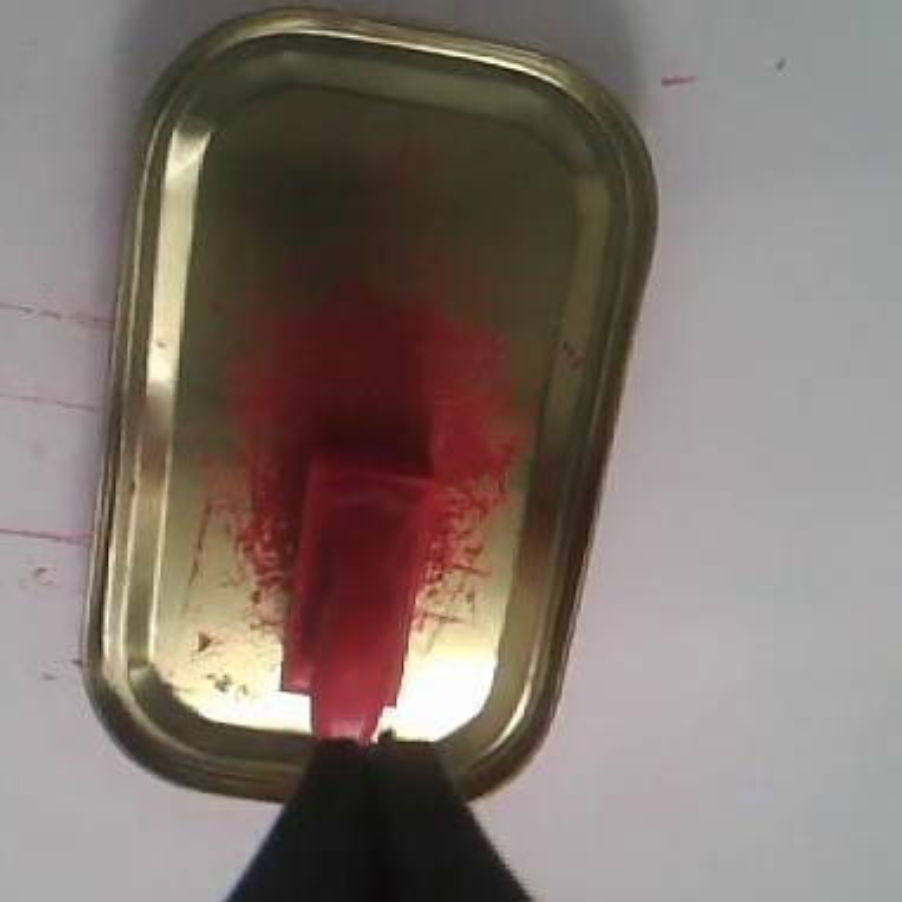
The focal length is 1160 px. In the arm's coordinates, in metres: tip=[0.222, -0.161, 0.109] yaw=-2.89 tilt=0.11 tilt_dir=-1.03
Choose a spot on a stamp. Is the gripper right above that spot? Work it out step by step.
Stamp: pixel (360, 591)
Going straight down, the gripper lands at: (379, 597)
Offset right in the picture ≈ -0.003 m
Offset up in the picture ≈ 0.001 m
Picture right, in the arm's axes = (cos(yaw), sin(yaw)) = (cos(-2.89), sin(-2.89)) = (-0.969, -0.249)
Picture up, in the arm's axes = (-sin(yaw), cos(yaw)) = (0.249, -0.969)
Move = offset right × picture right + offset up × picture up = -0.003 × (-0.969, -0.249) + 0.001 × (0.249, -0.969) = (0.003, 0.000) m
Target = tip + move = (0.222, -0.161) + (0.003, 0.000) = (0.225, -0.161) m
Length of the move = √(0.003² + 0.000²) = 0.003 m
Lined up (within 0.02 m)? 0.003 < 0.02, so yes
